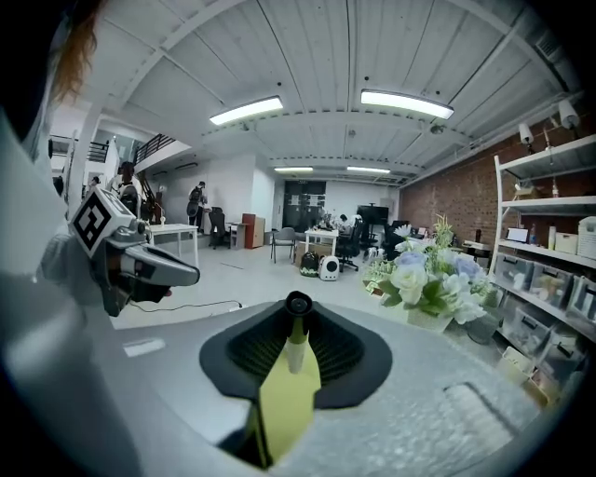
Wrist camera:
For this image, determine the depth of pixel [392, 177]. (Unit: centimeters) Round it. 409 centimeters
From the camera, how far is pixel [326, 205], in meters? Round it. 4.95 meters
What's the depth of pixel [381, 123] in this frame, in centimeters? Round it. 176 centimeters
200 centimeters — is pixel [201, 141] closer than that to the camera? No
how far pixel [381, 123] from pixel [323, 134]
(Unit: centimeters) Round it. 126 centimeters
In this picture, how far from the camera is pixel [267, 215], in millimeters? 4732 millimeters
